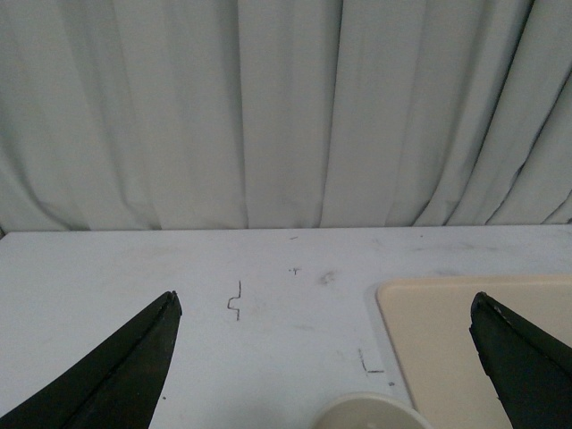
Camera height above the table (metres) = 0.328
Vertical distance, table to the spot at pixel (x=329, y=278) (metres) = 0.000
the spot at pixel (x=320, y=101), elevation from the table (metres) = 0.224
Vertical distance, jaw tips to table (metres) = 0.258
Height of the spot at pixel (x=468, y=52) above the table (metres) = 0.282
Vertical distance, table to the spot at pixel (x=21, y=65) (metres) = 0.265
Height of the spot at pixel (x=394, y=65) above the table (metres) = 0.267
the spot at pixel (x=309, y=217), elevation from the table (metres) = 0.029
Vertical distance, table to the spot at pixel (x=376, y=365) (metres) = 0.000
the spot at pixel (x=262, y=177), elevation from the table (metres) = 0.114
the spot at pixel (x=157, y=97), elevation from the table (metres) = 0.230
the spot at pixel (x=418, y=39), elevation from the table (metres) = 0.297
